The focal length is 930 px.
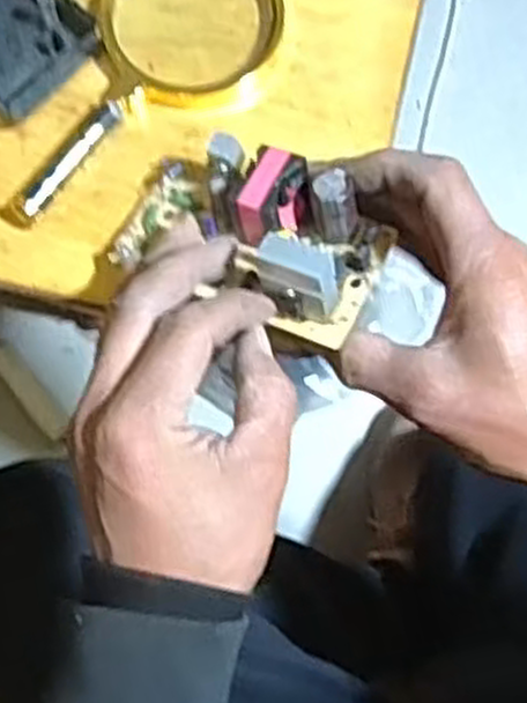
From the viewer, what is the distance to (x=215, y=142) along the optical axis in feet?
1.31

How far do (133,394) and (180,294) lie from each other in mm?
52

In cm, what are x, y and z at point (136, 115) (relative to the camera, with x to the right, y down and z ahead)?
(-6.1, -11.4, 43.8)

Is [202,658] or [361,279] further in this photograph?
[361,279]

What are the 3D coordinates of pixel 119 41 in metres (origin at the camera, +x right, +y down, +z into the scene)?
(-0.071, -0.154, 0.447)

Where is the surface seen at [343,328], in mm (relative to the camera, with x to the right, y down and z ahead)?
(33, -10, 383)

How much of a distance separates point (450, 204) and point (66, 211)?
0.18 m

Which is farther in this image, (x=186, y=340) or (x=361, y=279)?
(x=361, y=279)

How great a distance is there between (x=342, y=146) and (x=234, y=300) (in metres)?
0.12

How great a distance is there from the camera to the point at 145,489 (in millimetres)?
331

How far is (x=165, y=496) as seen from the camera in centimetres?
33.1

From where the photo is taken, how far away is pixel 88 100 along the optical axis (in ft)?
1.45

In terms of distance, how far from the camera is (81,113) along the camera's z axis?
0.44m

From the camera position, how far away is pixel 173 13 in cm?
45.2

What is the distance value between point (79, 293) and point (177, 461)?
0.13 metres

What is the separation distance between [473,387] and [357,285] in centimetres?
6.9

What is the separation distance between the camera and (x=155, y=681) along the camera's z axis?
32.7 cm

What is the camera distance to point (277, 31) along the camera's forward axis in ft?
1.47

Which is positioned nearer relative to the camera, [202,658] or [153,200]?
[202,658]

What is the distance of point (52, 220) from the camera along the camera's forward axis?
0.43 m

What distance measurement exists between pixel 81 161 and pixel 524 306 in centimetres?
21.1
